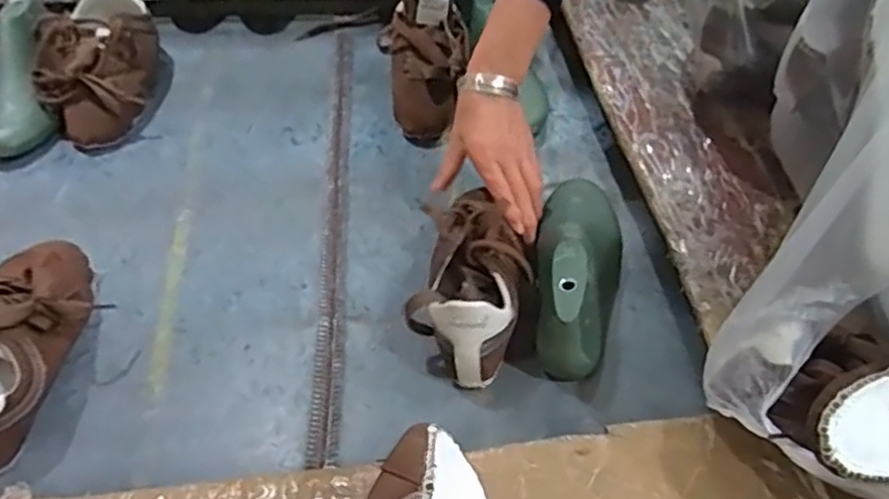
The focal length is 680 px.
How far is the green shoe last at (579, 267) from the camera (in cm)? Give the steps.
Opposite edges: (579, 178), (579, 381)
True size ≈ 18.9 cm
Size in pixels = 381 − 178 = 203 px
Depth = focal length × true size ÷ size in pixels = 680 × 18.9 ÷ 203 = 63.3 cm
